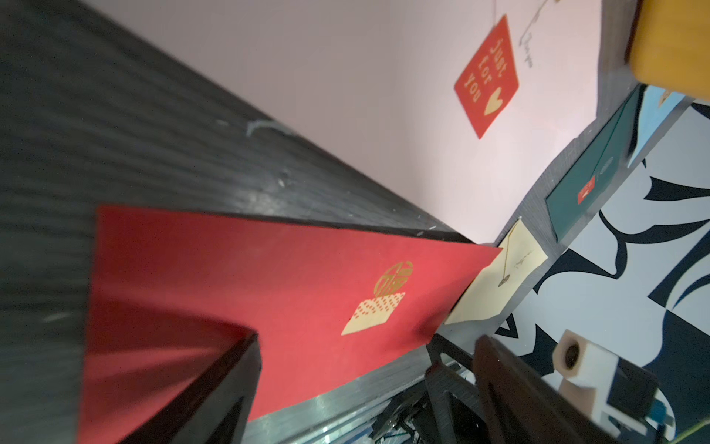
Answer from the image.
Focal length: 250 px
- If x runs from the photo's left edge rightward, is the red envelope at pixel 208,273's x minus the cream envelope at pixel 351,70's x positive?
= no
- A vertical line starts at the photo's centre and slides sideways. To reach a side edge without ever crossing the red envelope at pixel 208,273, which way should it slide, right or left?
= right
